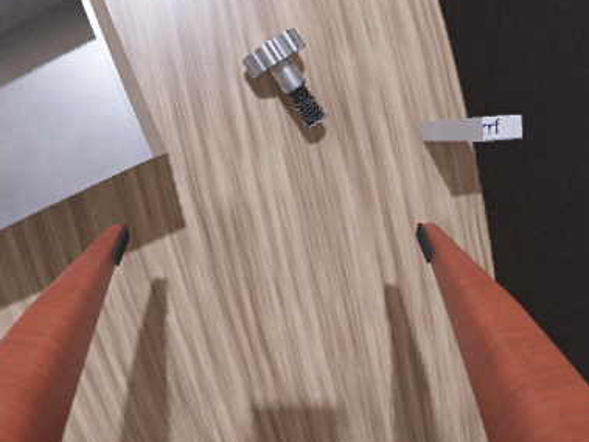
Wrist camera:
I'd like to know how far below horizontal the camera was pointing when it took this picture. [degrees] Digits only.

76

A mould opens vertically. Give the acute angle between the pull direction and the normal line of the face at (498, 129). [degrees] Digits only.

1

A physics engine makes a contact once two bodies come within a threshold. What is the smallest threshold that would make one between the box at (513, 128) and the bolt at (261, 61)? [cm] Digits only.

5.5

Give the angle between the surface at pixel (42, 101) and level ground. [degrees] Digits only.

0

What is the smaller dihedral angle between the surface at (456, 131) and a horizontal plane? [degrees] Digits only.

90

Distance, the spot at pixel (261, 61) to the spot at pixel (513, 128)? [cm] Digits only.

11.3

